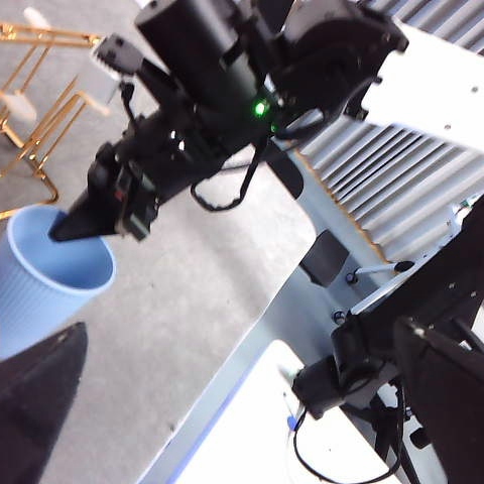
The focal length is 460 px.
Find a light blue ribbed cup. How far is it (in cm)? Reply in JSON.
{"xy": [37, 279], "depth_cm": 30.4}
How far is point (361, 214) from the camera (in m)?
3.305
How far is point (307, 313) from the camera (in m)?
2.275
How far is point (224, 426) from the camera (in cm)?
50.1
